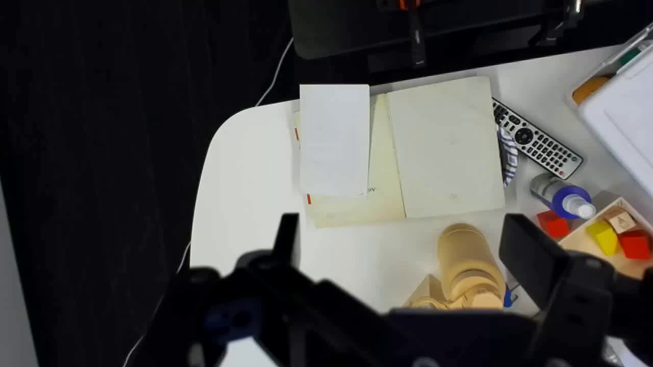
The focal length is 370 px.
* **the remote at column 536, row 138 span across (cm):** 4.9
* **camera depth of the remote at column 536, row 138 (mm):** 655
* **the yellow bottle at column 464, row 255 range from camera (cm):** 58.0
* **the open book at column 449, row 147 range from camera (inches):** 26.5
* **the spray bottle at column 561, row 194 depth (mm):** 562
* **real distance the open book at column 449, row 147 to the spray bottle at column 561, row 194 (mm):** 192
